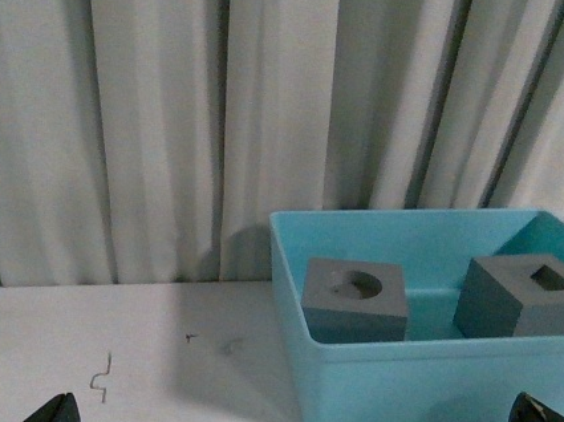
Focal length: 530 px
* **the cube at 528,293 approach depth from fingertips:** 323 millimetres
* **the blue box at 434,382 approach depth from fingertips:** 225 millimetres
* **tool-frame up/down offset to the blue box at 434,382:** down by 187 millimetres
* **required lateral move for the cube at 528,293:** right
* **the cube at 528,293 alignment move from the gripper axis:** right by 252 millimetres, down by 168 millimetres
